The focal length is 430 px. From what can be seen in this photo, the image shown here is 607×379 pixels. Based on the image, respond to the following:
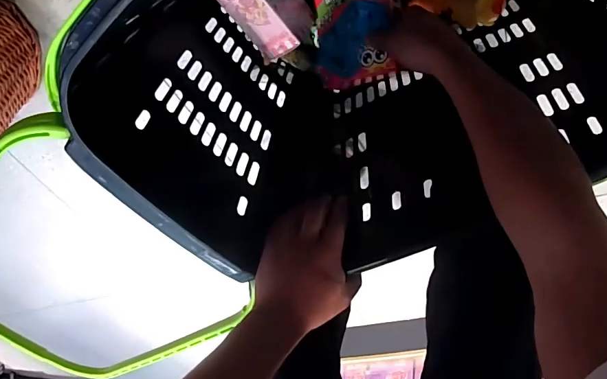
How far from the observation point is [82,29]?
10.93 inches

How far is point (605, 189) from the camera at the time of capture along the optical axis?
847mm

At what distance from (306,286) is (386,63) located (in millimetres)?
273

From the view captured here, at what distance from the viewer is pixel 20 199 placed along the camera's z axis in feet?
3.660

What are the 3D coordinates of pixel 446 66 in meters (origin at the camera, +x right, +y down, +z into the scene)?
(0.128, -0.116, 0.363)

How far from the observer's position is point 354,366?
1.323m

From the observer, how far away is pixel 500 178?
300 mm

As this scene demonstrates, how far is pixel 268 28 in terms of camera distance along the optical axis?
510 mm

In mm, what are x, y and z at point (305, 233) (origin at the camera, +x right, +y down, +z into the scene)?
(3, 45, 429)

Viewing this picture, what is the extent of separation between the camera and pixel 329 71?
547 mm

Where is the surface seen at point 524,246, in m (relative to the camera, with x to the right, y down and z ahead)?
(0.160, 0.037, 0.275)

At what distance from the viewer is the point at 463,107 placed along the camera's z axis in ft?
1.149

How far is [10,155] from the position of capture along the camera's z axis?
3.187 ft
